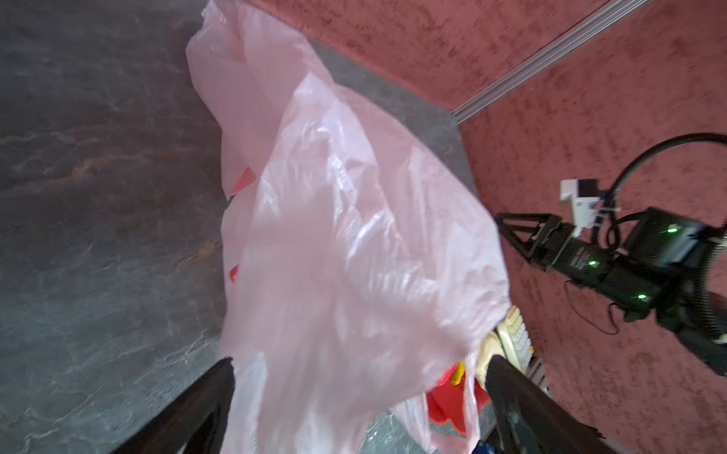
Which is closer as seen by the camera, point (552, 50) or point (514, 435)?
point (514, 435)

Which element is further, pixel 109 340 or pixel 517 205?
pixel 517 205

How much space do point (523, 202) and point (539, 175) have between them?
77 millimetres

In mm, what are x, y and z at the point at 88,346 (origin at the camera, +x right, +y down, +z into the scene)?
(-206, 86, 193)

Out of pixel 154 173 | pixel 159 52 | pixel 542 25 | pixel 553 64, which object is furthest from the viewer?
pixel 553 64

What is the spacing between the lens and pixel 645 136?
56.5 cm

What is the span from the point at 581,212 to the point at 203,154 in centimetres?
53.1

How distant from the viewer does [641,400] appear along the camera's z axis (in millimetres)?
574

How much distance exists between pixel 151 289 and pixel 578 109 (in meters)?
0.907

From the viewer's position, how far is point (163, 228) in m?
0.243

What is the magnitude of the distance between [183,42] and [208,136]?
0.383 ft

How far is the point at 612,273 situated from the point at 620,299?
0.106ft

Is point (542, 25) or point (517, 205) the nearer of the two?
point (542, 25)

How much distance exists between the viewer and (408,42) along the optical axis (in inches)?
21.44

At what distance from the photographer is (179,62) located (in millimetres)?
295

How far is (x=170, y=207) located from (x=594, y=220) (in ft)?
1.838

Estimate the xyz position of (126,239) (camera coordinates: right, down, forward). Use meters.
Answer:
(-0.205, 0.012, 0.224)

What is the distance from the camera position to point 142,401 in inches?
7.99

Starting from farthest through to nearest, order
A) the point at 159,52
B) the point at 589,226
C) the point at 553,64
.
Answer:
1. the point at 553,64
2. the point at 589,226
3. the point at 159,52

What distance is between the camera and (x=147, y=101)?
10.35 inches

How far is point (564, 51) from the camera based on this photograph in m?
0.654

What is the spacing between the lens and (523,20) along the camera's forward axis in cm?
56.3

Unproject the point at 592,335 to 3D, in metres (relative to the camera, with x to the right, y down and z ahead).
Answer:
(0.574, 0.256, 0.632)
